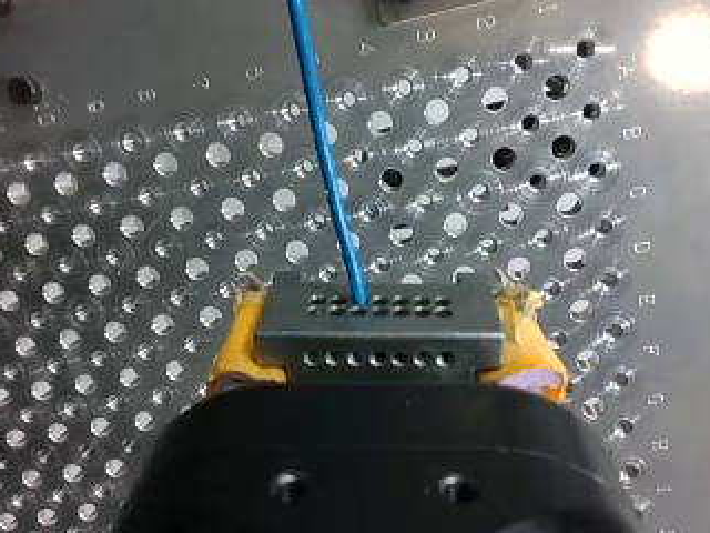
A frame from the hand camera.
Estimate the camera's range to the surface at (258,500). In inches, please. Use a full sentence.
Measured from the camera, the surface at (258,500) is 2.8 inches away.
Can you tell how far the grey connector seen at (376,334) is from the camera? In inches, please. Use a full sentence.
The distance from the camera to the grey connector seen at (376,334) is 4.4 inches.
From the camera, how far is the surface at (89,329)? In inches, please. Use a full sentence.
Seen from the camera, the surface at (89,329) lies at a depth of 10.9 inches.
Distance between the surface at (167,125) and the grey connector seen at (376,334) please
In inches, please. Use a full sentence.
As the crow flies, the surface at (167,125) to the grey connector seen at (376,334) is 6.7 inches.
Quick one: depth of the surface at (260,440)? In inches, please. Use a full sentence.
The distance from the camera to the surface at (260,440) is 3.1 inches.
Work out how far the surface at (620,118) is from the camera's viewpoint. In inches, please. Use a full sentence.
From the lens, the surface at (620,118) is about 9.6 inches away.
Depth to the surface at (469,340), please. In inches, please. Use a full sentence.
The camera is separated from the surface at (469,340) by 4.4 inches.
